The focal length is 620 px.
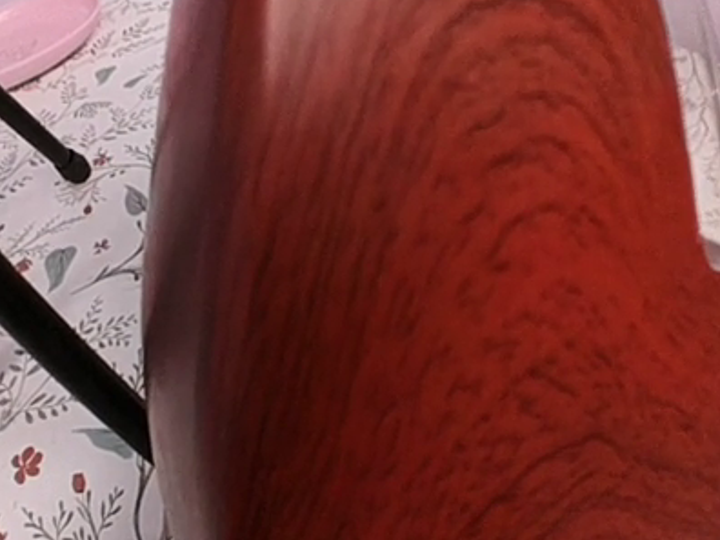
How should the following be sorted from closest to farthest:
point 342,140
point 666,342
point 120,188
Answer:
1. point 342,140
2. point 666,342
3. point 120,188

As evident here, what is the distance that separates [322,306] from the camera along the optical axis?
6.3 cm

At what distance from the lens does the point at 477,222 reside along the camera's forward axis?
0.216 ft

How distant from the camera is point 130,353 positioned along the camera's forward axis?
10.78 inches

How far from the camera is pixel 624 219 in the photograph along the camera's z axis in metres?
0.073

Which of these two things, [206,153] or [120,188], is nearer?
[206,153]

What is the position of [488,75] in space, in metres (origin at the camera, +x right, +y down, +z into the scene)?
(0.013, -0.021, 0.063)

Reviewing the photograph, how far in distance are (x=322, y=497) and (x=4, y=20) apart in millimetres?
682

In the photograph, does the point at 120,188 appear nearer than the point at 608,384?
No

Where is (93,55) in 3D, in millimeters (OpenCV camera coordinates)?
(-239, -195, 502)

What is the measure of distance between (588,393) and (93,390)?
12.7 centimetres

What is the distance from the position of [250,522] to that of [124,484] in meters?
0.188

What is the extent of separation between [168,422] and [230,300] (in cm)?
3.2

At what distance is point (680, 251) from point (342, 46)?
54 millimetres

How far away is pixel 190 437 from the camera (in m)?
0.073

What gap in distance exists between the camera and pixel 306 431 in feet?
0.214

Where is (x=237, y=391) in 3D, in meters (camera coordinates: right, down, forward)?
(-0.013, 0.013, 0.064)

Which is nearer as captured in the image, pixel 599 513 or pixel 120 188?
pixel 599 513

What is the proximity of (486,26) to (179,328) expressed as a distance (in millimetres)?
51

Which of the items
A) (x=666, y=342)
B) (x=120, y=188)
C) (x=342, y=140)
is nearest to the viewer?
(x=342, y=140)

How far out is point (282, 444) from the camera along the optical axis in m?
0.065

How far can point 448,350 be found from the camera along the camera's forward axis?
0.068m

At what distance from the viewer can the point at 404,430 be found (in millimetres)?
68
